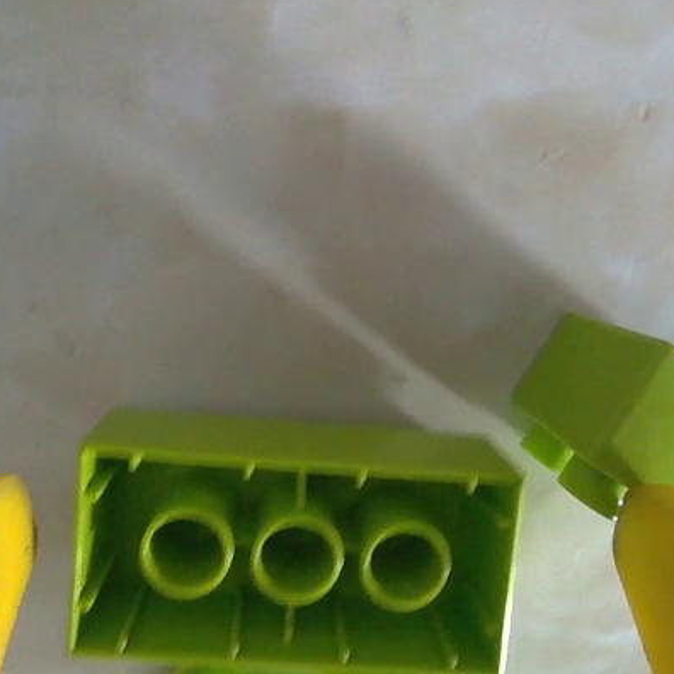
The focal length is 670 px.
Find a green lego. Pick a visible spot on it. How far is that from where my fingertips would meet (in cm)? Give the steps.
Where the fingertips would meet: at (326, 515), depth ≈ 9.4 cm
Green lego: at (300, 552), depth ≈ 10.0 cm
Ahead = object depth − fingertip depth = 10.0 − 9.4 = 0.6 cm
Right of the fingertips ≈ -0.4 cm
Down from the fingertips ≈ 0.8 cm
Total distance = √(ahead² + right² + down²) = √(0.6² + (-0.4)² + 0.8²) = 1.1 cm
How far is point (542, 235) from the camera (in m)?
0.12
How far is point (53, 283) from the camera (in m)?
0.11
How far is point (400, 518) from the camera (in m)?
0.10
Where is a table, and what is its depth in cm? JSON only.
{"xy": [130, 113], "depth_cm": 11.2}
